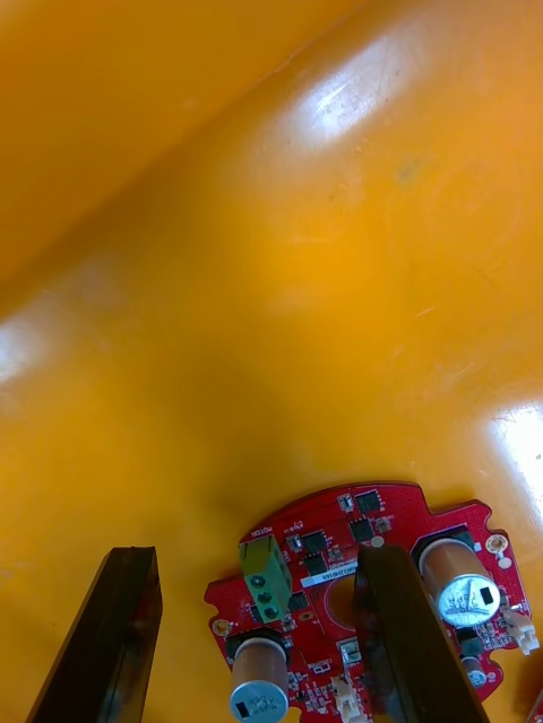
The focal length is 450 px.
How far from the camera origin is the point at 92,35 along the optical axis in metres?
0.086

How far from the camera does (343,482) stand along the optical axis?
12.3 cm

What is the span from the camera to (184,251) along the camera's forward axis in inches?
3.95

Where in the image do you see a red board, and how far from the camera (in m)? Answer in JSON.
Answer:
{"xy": [329, 520], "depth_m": 0.125}

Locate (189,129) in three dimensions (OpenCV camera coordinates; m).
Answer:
(-0.015, -0.046, 0.092)

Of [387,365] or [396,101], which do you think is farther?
[387,365]

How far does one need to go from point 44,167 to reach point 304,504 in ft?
0.344

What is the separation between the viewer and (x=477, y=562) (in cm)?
11.6

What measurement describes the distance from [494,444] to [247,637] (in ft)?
0.300

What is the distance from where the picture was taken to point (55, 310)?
0.104 m

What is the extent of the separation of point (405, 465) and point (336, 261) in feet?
0.198

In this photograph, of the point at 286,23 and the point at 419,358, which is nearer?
the point at 286,23

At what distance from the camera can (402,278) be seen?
0.104 metres

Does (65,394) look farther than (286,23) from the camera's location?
Yes

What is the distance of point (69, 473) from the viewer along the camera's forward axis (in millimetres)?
120

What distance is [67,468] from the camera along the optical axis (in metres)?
0.120

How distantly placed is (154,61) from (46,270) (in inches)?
1.97

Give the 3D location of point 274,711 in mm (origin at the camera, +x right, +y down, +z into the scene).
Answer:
(4, 98, 119)
